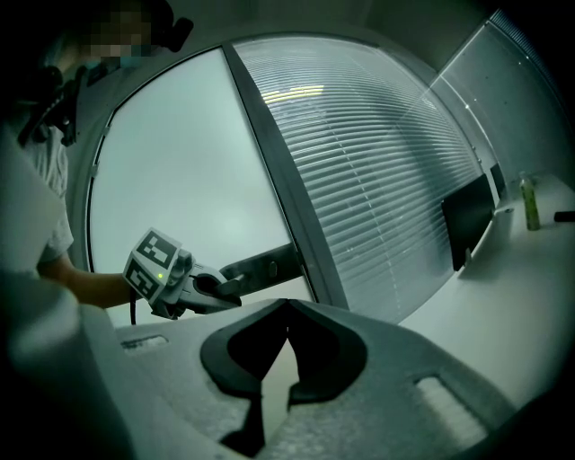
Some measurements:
How far does the handle plate at pixel (265, 263) lie from the point of view of this shot?

292mm

how far apart the surface at (284, 194) and the handle plate at pixel (265, 263)

156mm

Guess how far the surface at (305, 245) is from the lens.

272mm

Tell me the distance from the camera to the surface at (246, 180).

307mm

Camera distance of the surface at (396, 309)?

280mm

Find the distance between the surface at (318, 211) and the camera.

293mm

Which is the closer of the two, the surface at (284, 194) or the surface at (338, 120)?

The surface at (284, 194)

how far away is the surface at (332, 194) from the camera in this shot

301mm

